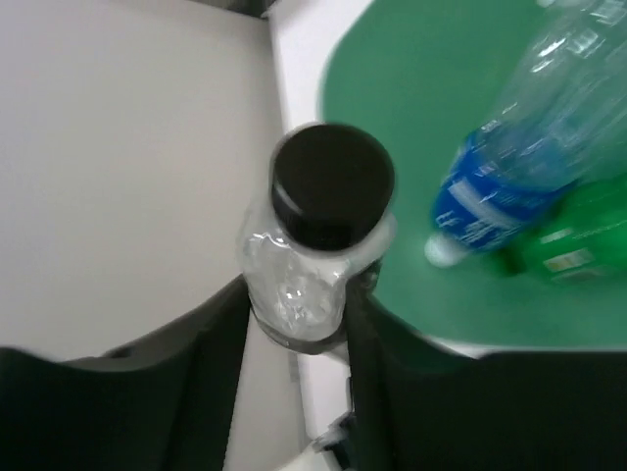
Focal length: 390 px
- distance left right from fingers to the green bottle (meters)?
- That's 0.155 m right.
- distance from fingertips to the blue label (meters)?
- Something like 0.133 m.
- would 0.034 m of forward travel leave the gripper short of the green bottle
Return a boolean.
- True
